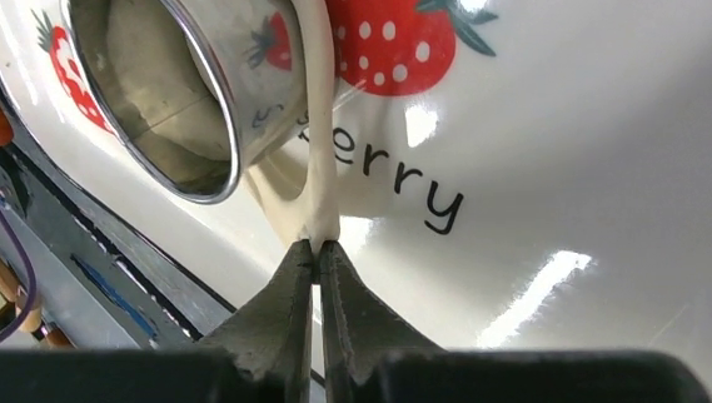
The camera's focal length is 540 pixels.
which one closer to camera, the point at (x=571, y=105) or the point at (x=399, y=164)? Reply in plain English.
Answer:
The point at (x=571, y=105) is closer.
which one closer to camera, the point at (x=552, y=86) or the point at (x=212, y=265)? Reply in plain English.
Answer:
The point at (x=552, y=86) is closer.
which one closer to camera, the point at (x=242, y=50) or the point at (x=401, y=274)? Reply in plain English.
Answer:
The point at (x=242, y=50) is closer.
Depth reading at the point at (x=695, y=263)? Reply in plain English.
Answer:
10.1 cm from the camera.
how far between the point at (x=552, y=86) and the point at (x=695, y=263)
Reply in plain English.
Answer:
Around 4.1 cm, point to point.
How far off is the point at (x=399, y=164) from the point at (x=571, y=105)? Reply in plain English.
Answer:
Roughly 4.6 cm.
